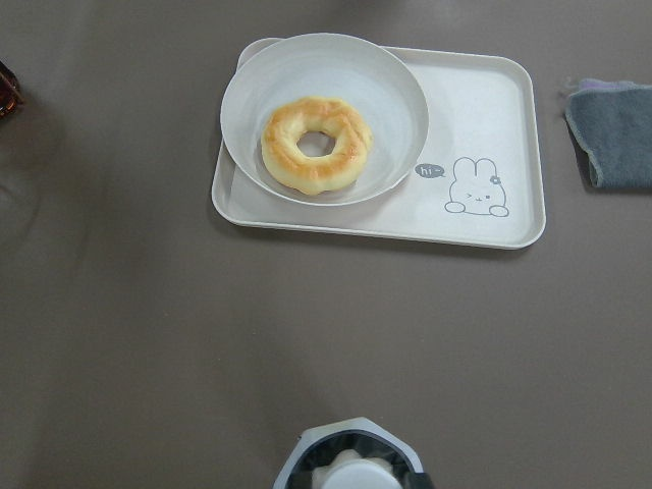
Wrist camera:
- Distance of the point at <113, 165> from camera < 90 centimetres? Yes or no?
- yes
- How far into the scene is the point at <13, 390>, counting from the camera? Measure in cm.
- ~37.5 centimetres
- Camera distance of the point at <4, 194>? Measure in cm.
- ~44.2 centimetres
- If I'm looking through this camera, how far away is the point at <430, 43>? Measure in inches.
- ~20.6 inches
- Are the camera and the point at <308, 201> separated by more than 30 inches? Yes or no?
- no
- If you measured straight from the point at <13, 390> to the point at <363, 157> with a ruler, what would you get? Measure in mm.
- ~348 millimetres
